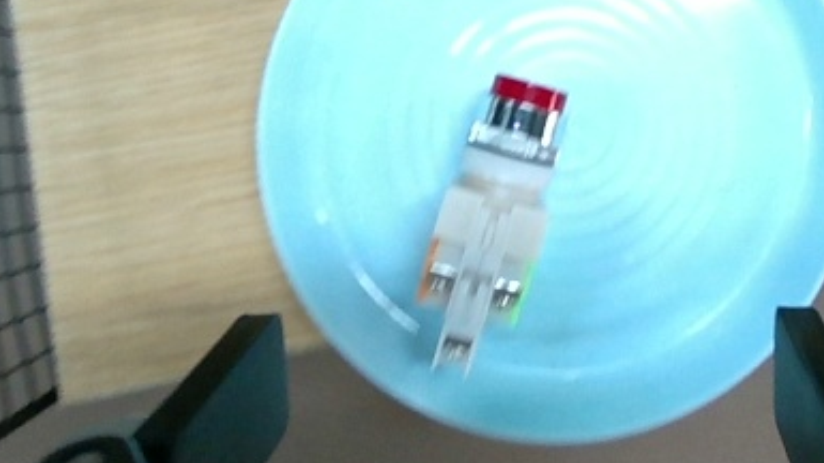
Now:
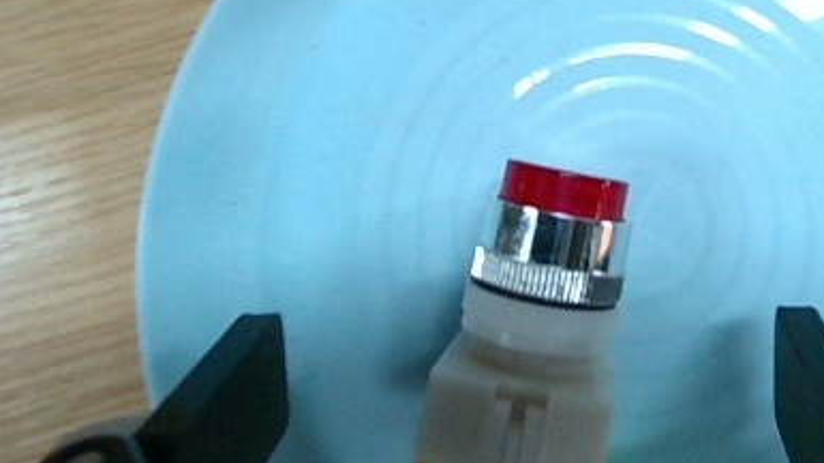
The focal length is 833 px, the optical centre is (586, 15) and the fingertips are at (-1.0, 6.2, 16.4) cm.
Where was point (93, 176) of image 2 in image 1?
[213, 62]
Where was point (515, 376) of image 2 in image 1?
[493, 195]
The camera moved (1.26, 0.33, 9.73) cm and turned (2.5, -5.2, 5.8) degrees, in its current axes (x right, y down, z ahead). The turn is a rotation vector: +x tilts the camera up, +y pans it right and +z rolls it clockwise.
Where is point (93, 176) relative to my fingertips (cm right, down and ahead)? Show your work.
Same point in image 1: (213, 62)
Lens distortion: small
Corrected for the turn = (213, 62) rotated by (-2.5, 5.2, -5.8) degrees = (307, 129)
Disparity in x = 307 − 93 = 214 px
Pixels from centre = 307 − 586 = -279 px
Depth = (focal length × move right − pixels from centre × move ahead) / disparity = (833 × 1.26 − (-279) × 9.73) / 214 = (1049.58 − (-2714.67)) / 214 = 3764.25 / 214 = 17.6 cm
Right of the camera ≈ -10.6 cm
Down from the camera ≈ 3.4 cm
Offset = (right, down, depth) − fingertips = (-10.6, 3.4, 17.6) − (-1.0, 6.2, 16.4) = (-9.6, -2.8, 1.2) cm
Between the fingers? no
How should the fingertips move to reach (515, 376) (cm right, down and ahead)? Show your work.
Same point in image 1: (493, 195)
Lens distortion: small
Corrected for the turn = (493, 195) rotated by (-2.5, 5.2, -5.8) degrees = (589, 237)
Disparity in y = 237 − 376 = -139 px
Pixels from centre = 237 − 15 = 222 px
Depth = (focal length × move down − pixels from centre × move ahead) / disparity = (833 × 0.33 − 222 × 9.73) / (-139) = (274.89 − 2160.06) / (-139) = -1885.17 / (-139) = 13.6 cm
Right of the camera = (x − centre x) × depth / focal length = (515 − 586) × 13.6 / 833 = -1.2 cm
Down from the camera = (y − centre y) × depth / focal length = (376 − 15) × 13.6 / 833 = 5.9 cm
Offset = (right, down, depth) − fingertips = (-1.2, 5.9, 13.6) − (-1.0, 6.2, 16.4) = (-0.2, -0.3, -2.8) cm
Between the fingers? maybe
